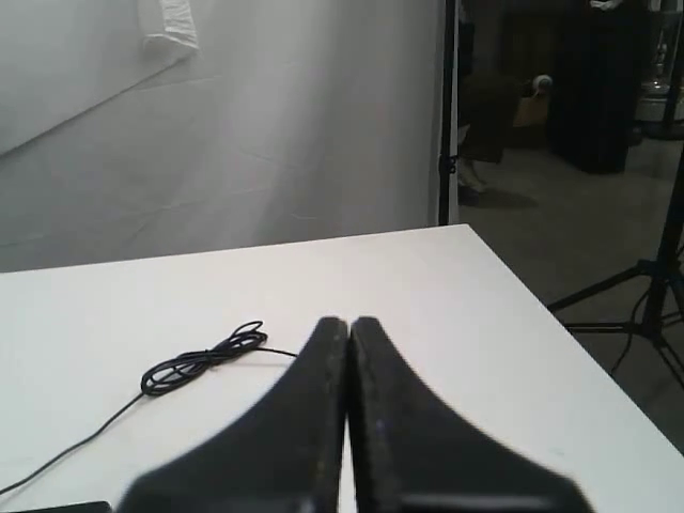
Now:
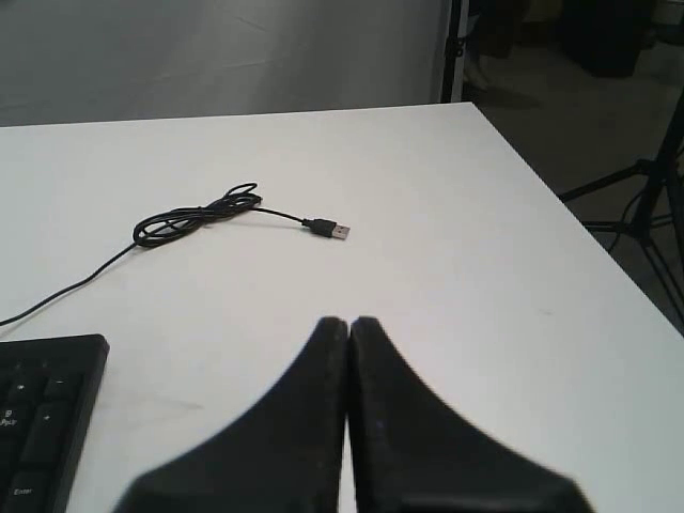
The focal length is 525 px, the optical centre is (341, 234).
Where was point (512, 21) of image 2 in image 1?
[501, 129]
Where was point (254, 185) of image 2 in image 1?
[260, 323]
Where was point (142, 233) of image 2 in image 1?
[150, 381]
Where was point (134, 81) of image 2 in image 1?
[145, 210]
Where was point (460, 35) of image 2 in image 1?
[451, 153]
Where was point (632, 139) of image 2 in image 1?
[631, 234]
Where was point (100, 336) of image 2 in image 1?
[105, 503]
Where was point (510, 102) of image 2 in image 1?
[507, 202]
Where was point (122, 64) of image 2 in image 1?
[135, 196]
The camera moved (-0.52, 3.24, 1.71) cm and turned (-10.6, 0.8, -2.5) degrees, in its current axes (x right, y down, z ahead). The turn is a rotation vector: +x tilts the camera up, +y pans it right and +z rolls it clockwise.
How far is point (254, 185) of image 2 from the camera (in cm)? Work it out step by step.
Match in image 1: (260, 323)
Lens distortion: small
With the camera's turn undone = (260, 323) rotated by (10.6, -0.8, 2.5) degrees = (252, 221)
Disparity in y = 221 - 185 = 36 px
Pixels from centre = 221 - 234 = -13 px
Depth = (focal length · move down - pixels from centre · move ahead) / disparity = (525 · 3.24 - (-13) · 1.71) / 36 = (1701 - (-22.23)) / 36 = 1723.23 / 36 = 47.9 cm
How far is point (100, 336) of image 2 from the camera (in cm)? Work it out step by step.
Match in image 1: (105, 503)
Lens distortion: small
With the camera's turn undone = (105, 503) rotated by (10.6, -0.8, 2.5) degrees = (104, 381)
Disparity in y = 381 - 336 = 45 px
Pixels from centre = 381 - 234 = 147 px
Depth = (focal length · move down - pixels from centre · move ahead) / disparity = (525 · 3.24 - 147 · 1.71) / 45 = (1701 - 251.37) / 45 = 1449.63 / 45 = 32.2 cm
